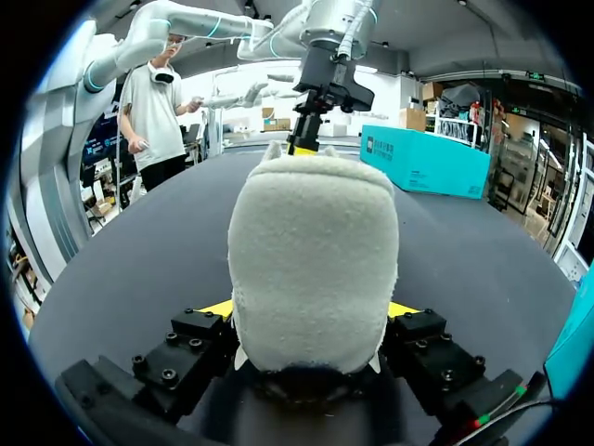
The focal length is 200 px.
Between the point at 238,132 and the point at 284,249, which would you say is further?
the point at 238,132

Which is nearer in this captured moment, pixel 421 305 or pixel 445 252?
pixel 421 305

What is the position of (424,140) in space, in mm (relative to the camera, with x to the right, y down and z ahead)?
(247, -190, 337)

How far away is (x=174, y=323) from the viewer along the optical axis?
2.53 inches

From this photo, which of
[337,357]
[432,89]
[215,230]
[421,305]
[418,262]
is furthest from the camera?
[432,89]

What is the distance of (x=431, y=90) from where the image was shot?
297.1cm

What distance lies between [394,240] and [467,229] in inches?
12.27

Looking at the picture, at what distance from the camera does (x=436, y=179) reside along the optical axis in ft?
1.260

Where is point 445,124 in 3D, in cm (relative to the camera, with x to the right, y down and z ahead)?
(257.0, -198.1, 262.3)

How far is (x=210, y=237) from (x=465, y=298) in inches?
11.76

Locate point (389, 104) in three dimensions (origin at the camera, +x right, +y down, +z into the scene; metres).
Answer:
(1.966, -3.079, 3.828)

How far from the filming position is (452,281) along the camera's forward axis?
0.532ft

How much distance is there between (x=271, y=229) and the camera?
0.202 feet

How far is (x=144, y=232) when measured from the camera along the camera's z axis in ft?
0.743

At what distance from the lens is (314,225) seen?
6.0cm

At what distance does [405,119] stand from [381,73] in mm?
2675

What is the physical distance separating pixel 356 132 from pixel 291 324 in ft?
8.669

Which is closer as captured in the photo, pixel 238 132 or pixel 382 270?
pixel 382 270

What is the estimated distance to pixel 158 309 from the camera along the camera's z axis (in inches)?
4.84

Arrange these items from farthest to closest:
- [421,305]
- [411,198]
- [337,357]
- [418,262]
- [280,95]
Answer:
1. [280,95]
2. [411,198]
3. [418,262]
4. [421,305]
5. [337,357]

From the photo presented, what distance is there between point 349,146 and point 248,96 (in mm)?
987

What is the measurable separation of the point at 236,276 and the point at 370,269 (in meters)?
0.048

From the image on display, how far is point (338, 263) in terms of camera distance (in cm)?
6.1
